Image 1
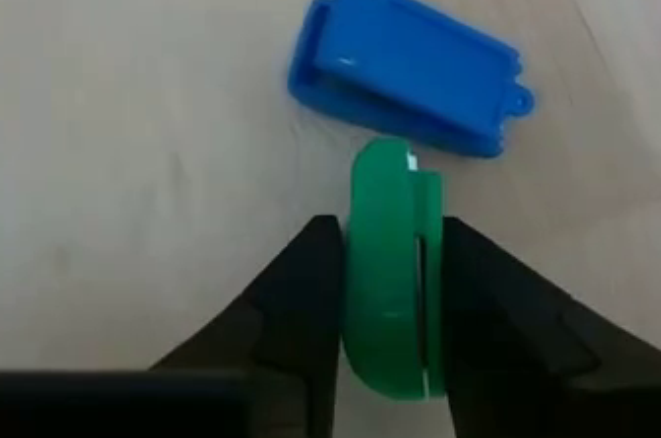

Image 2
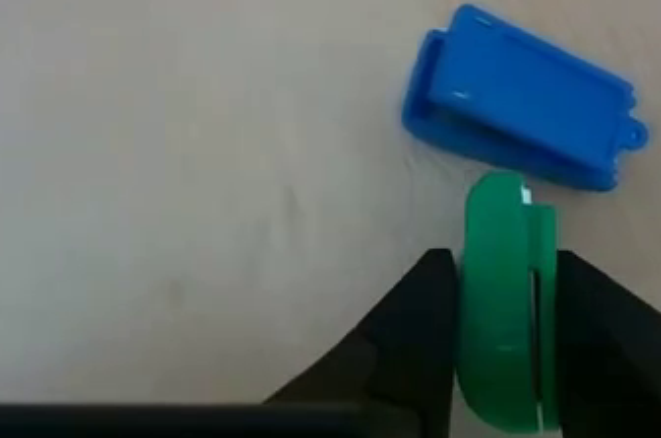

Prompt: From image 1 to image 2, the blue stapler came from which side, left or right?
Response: left

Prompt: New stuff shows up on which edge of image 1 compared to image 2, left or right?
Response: right

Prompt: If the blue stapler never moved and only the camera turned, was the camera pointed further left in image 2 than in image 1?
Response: yes

